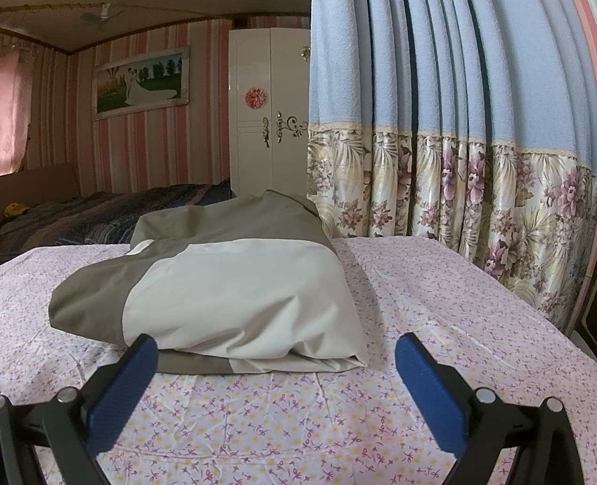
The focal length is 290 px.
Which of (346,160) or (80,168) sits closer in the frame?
(346,160)

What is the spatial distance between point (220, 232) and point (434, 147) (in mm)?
487

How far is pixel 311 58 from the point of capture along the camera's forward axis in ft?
1.89

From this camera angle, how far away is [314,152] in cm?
63.8

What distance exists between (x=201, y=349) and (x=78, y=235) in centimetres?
164.0

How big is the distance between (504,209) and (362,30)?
502 millimetres

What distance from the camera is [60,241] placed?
4.219 ft

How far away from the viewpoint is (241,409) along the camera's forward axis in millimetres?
189

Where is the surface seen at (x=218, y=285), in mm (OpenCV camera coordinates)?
(-65, 35, 228)

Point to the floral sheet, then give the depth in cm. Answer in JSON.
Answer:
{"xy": [298, 434], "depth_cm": 16.8}

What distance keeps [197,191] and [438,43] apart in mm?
2517

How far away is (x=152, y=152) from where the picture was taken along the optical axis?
3.01 meters

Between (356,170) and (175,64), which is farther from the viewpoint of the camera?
(175,64)

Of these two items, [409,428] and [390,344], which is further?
[390,344]

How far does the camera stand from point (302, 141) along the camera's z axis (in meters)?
2.58

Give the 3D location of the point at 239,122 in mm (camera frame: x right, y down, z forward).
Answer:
(-537, -1123, 2494)

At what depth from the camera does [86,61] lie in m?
2.46

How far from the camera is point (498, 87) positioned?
0.48 m
